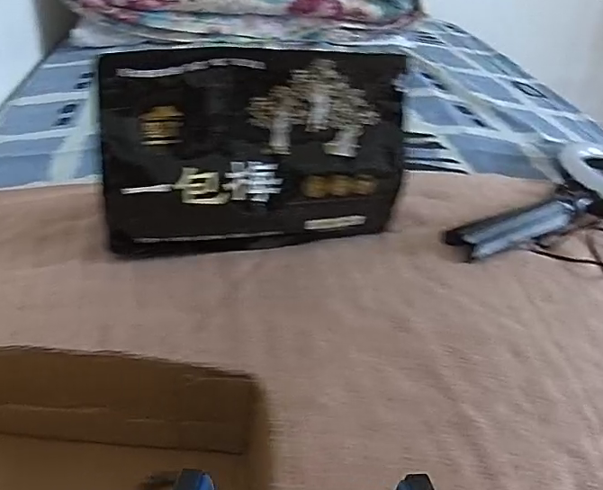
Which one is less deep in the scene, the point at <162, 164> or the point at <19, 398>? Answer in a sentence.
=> I'd say the point at <19, 398>.
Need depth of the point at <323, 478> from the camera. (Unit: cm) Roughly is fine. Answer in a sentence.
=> The depth is 27 cm.
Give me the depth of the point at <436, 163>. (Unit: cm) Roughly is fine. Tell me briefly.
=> 63 cm from the camera.
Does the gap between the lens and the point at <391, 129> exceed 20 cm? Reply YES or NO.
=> YES
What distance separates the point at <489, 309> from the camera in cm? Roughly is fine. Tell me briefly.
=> Roughly 40 cm.
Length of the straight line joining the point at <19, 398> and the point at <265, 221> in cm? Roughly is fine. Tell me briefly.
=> roughly 22 cm
